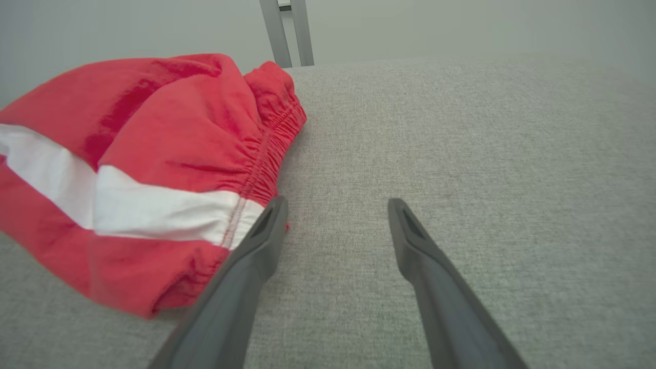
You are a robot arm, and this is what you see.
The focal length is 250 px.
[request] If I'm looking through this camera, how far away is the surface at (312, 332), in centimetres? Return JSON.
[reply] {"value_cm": 10.7}
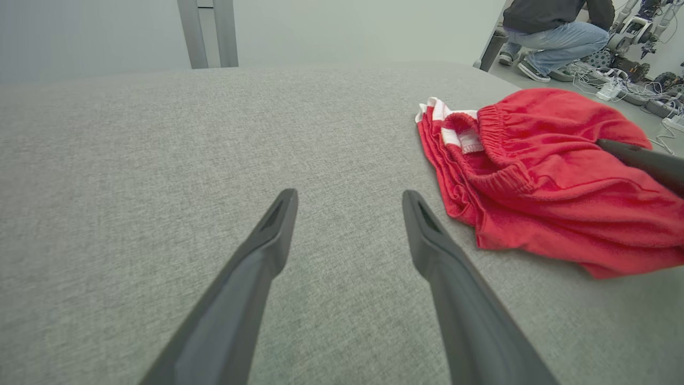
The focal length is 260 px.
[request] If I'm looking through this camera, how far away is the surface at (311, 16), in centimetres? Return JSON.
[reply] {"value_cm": 59.8}
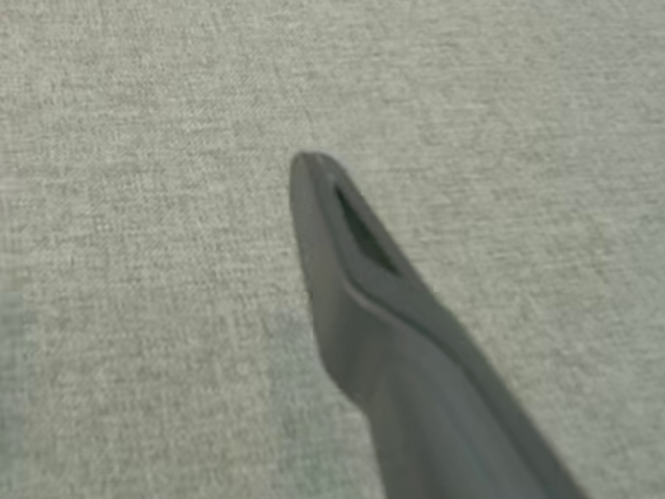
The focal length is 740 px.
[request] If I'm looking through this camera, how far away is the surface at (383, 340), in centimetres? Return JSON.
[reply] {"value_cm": 8.3}
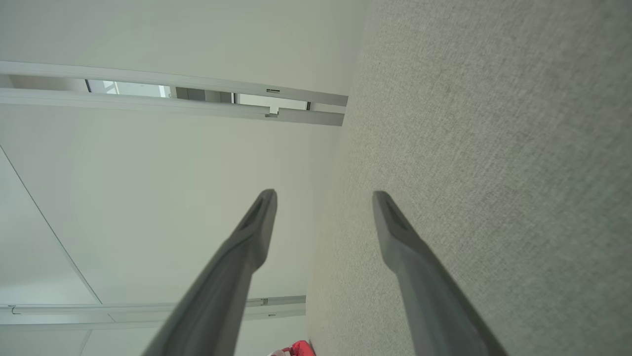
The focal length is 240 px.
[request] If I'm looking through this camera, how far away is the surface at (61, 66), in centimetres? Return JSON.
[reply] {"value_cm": 57.4}
